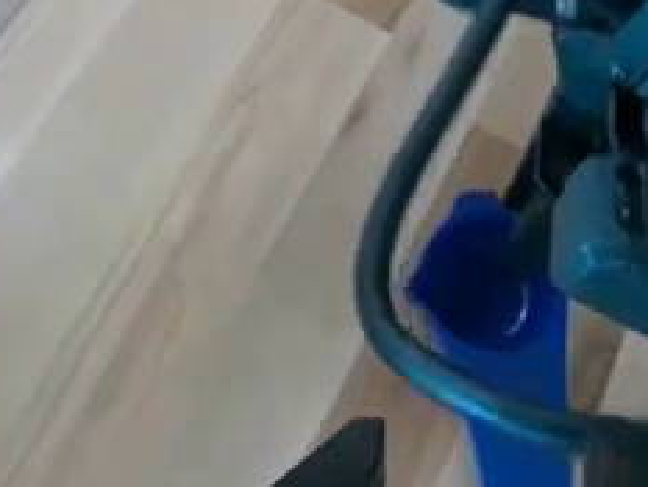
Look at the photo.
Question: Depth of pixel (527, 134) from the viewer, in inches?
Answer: Around 14.2in

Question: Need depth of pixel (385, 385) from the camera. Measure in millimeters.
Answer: Around 312mm

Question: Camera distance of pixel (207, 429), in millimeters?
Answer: Around 297mm

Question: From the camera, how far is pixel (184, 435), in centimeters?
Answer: Around 29.6cm

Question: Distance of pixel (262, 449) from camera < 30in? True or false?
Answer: True

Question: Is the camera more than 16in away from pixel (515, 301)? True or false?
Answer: False

